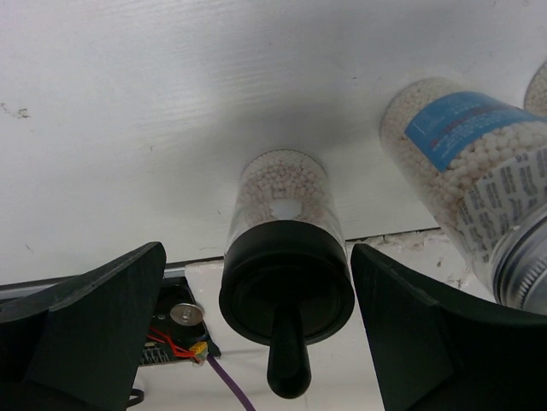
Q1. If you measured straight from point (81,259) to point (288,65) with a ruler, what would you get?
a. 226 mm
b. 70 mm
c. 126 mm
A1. a.

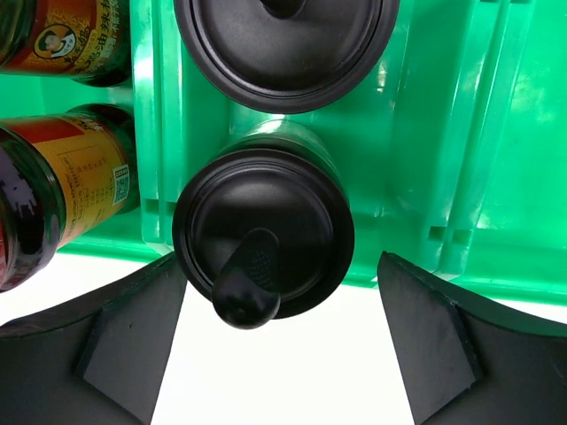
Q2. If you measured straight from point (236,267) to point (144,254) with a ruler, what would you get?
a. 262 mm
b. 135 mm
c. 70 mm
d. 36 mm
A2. b.

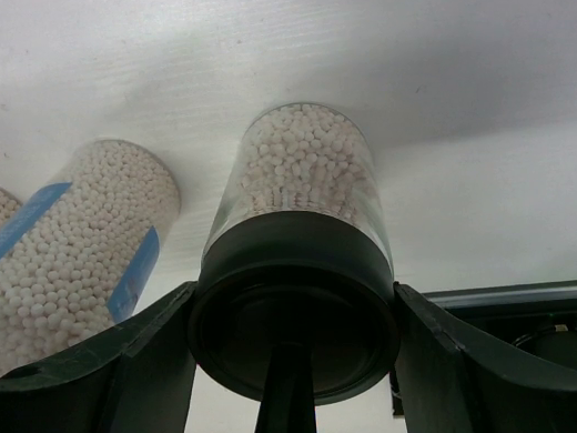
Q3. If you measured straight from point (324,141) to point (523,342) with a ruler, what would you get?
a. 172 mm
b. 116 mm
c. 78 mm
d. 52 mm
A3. a.

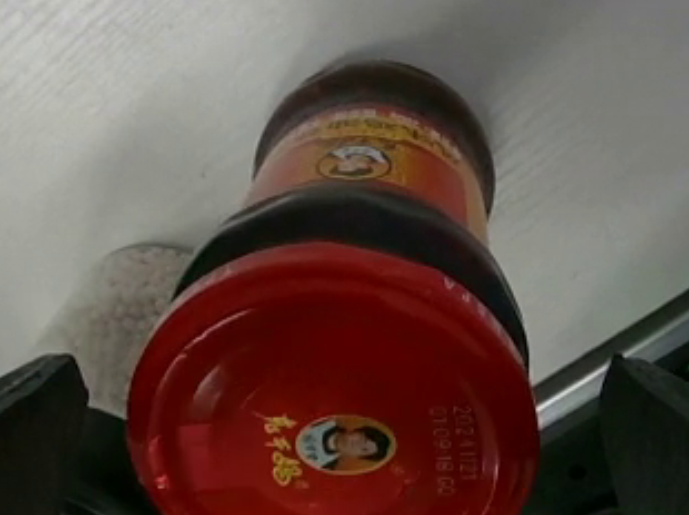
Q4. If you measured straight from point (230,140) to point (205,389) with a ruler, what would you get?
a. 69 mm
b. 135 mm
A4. b.

